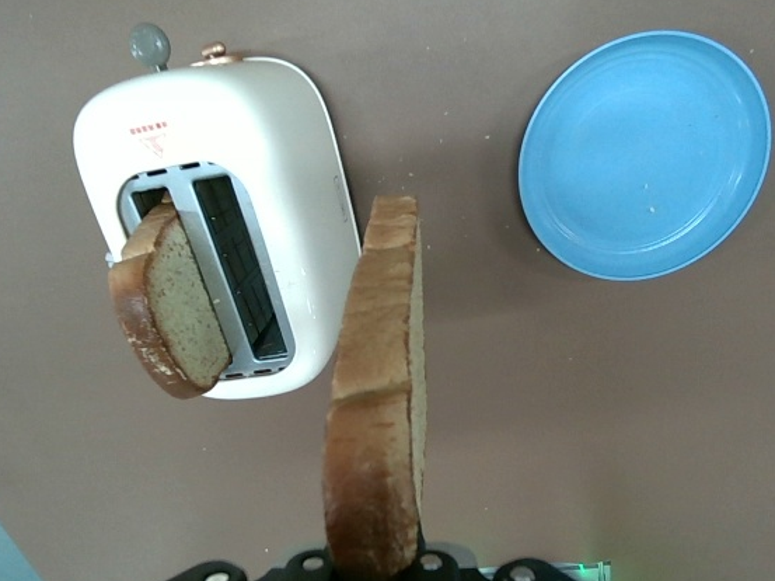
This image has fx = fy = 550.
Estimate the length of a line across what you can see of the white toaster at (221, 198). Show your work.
Physical span ≈ 21.7 cm
Endpoints: (180, 68), (282, 392)
Span in pixels = sqrt((282 - 180)^2 + (392 - 68)^2) = 340 px
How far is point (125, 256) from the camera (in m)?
0.305
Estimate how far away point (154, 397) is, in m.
0.604
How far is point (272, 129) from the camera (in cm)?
32.8
